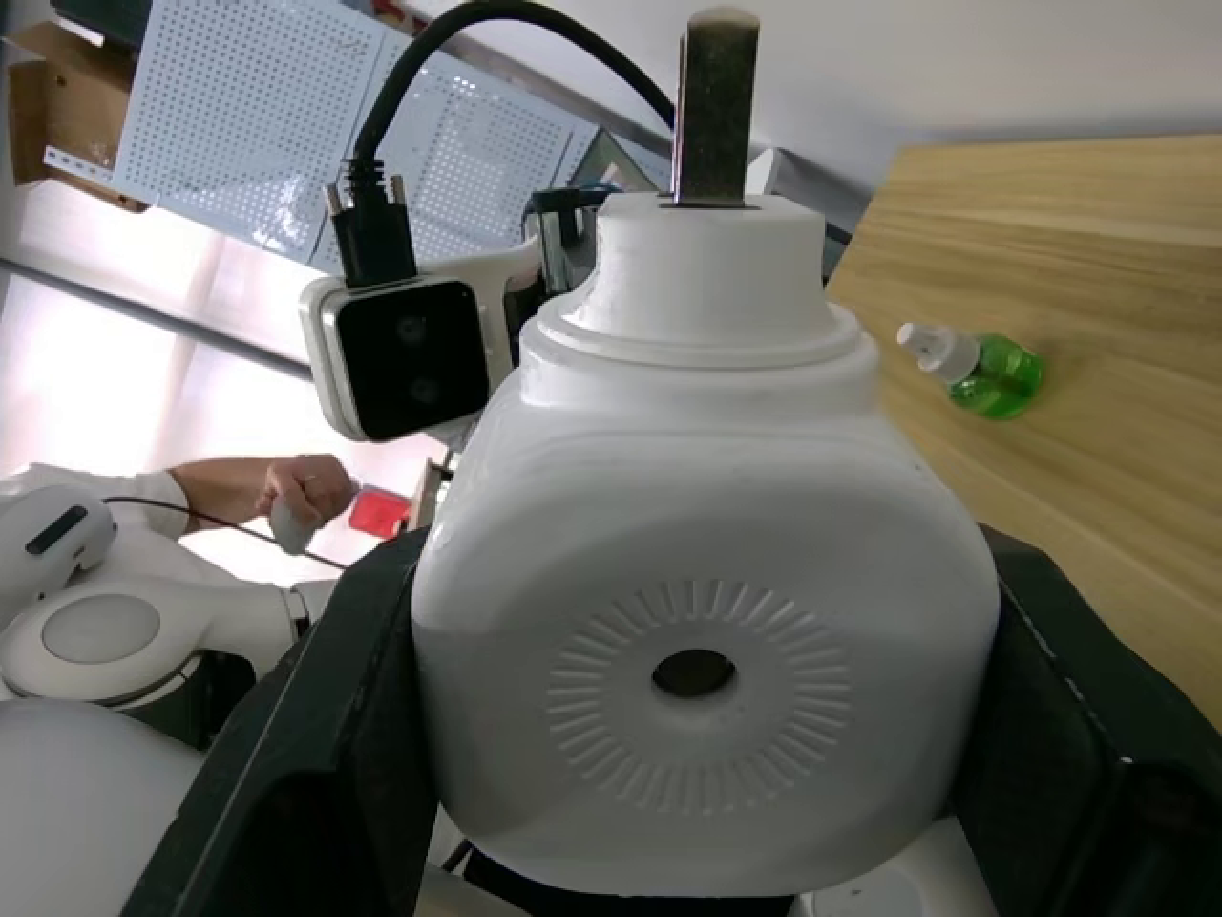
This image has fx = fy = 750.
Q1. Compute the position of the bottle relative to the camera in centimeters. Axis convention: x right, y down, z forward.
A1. (20.4, -4.5, 40.1)

